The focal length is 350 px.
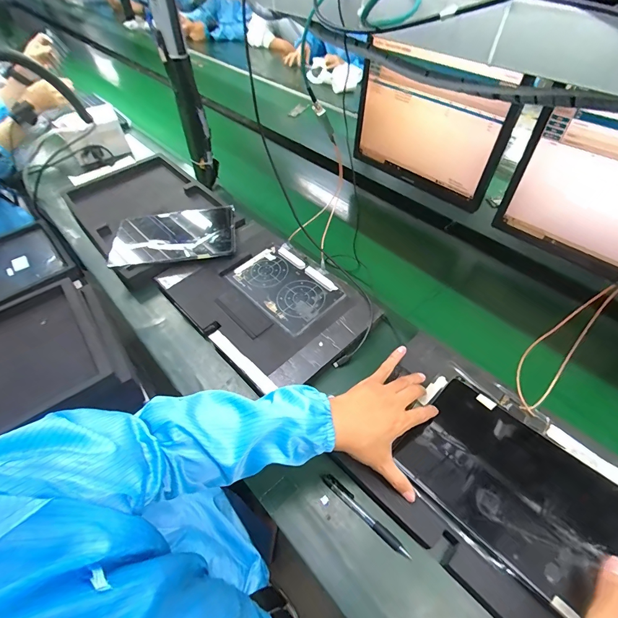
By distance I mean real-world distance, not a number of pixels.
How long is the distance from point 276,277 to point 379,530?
43.3 cm

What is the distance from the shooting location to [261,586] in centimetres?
54.8

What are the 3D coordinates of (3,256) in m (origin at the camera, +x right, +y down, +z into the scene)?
(-0.651, -0.113, 0.742)

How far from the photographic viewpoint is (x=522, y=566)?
38.4 centimetres

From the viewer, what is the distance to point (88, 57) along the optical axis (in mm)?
891

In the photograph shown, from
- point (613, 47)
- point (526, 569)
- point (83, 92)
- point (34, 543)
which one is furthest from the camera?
point (83, 92)

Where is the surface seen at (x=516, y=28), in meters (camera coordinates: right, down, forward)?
(0.184, -0.248, 0.308)

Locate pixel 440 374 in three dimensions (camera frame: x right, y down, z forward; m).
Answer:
(0.206, 0.103, 0.545)

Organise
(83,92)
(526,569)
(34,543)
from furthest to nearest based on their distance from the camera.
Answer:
(83,92)
(526,569)
(34,543)

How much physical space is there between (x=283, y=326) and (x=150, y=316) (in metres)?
0.241

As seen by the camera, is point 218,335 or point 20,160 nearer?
point 218,335

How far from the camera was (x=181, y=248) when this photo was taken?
2.168 ft

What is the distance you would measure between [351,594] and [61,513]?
334mm

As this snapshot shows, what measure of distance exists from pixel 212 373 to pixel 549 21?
0.579m

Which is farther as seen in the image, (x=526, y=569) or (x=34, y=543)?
(x=526, y=569)

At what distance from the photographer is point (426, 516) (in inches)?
16.91

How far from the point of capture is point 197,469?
0.382 metres

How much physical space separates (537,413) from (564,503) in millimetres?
123

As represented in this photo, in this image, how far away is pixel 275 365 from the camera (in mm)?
560

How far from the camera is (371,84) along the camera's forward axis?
0.751 metres

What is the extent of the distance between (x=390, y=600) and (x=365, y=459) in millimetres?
157

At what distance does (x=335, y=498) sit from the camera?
466mm

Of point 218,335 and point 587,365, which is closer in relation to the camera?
point 218,335
